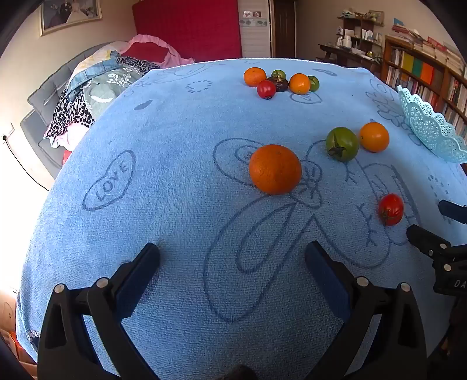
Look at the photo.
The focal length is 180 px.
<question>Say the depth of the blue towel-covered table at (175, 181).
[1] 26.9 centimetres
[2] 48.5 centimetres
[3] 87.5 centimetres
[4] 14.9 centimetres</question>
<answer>4</answer>
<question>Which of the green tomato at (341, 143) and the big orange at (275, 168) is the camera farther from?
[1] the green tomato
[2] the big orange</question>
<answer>1</answer>
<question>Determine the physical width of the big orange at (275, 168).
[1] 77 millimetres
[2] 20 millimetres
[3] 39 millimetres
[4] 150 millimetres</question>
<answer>3</answer>
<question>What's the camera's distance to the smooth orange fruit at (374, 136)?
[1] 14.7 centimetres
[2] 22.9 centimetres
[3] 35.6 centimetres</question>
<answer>1</answer>
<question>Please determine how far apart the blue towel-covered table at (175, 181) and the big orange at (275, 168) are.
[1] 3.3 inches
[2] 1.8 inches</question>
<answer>1</answer>
